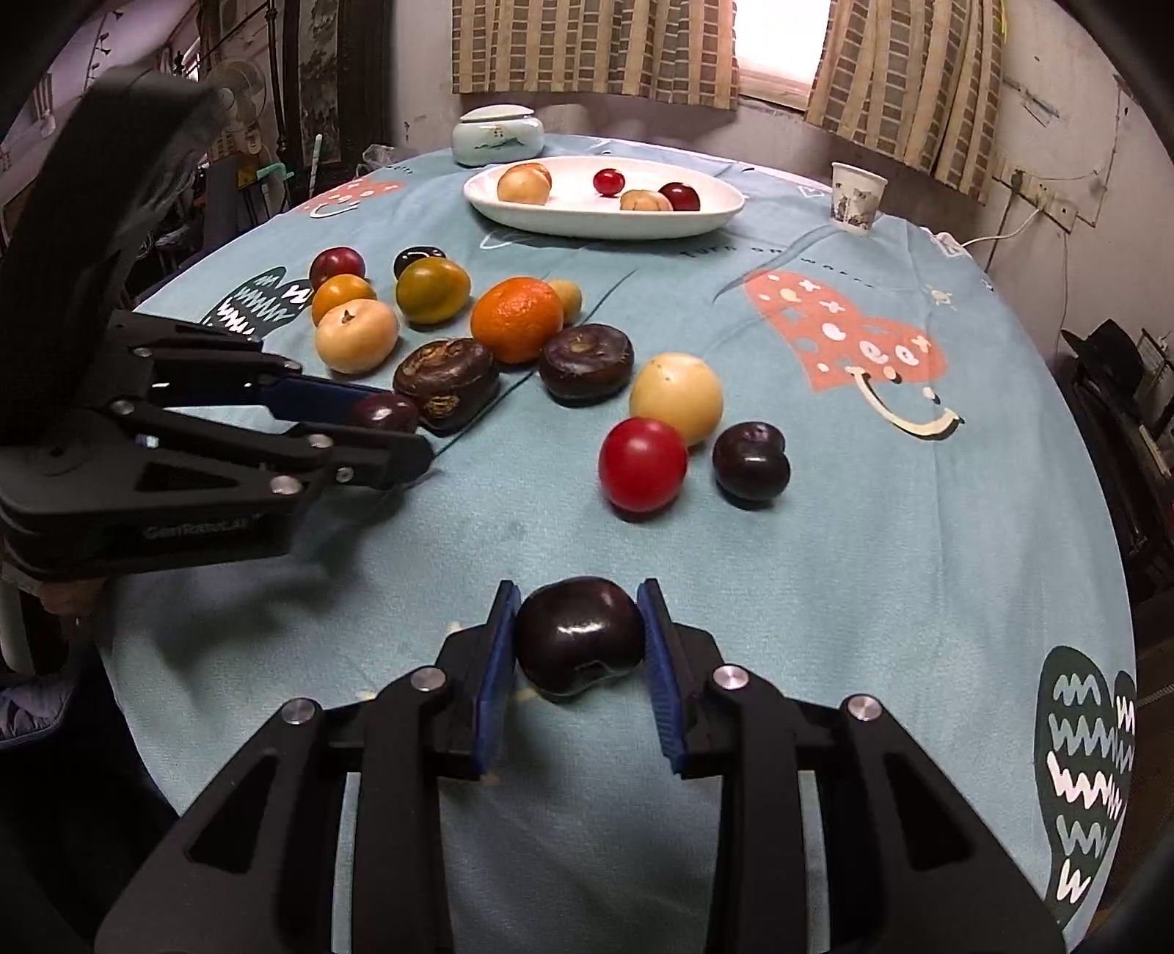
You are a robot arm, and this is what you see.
> If the photo were read like a map with north at the top, which of the red tomato at column 642, row 455 or the dark fruit at column 577, row 630 would be further north?
the red tomato
> If a horizontal line swept down the image from its top edge, which would it touch first, the red tomato at column 642, row 455 or the small yellow fruit at column 572, row 296?
the small yellow fruit
> In a camera coordinate system whose z axis points into the scene, would the red tomato at column 642, row 455 sit at a higher z than the small yellow fruit at column 572, row 296?
no
